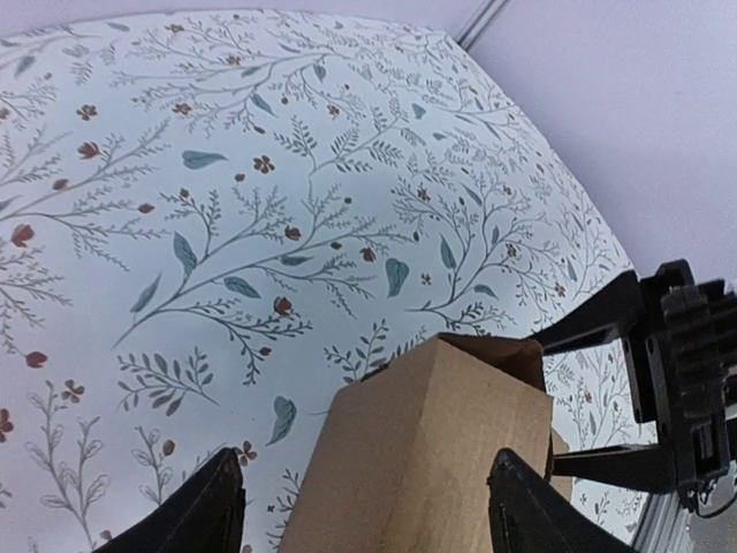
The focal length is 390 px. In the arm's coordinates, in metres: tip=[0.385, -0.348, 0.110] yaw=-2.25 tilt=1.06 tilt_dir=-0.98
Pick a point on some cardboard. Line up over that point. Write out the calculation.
Cardboard: pixel (412, 434)
Where the gripper would land: (264, 476)
Error right in the image ~ 0.023 m
Error up in the image ~ 0.013 m
Image right, in the arm's axes = (cos(yaw), sin(yaw)) = (cos(-2.25), sin(-2.25)) = (-0.628, -0.778)
Image up, in the arm's axes = (-sin(yaw), cos(yaw)) = (0.778, -0.628)
Move = error right * image right + error up * image up = 0.023 * (-0.628, -0.778) + 0.013 * (0.778, -0.628) = (-0.004, -0.026) m
Target = tip + move = (0.385, -0.348) + (-0.004, -0.026) = (0.381, -0.374) m
Distance to move = sqrt((-0.004)**2 + (-0.026)**2) = 0.026 m
Lined up before the move (within 0.02 m)? 0.026 >= 0.02, so no
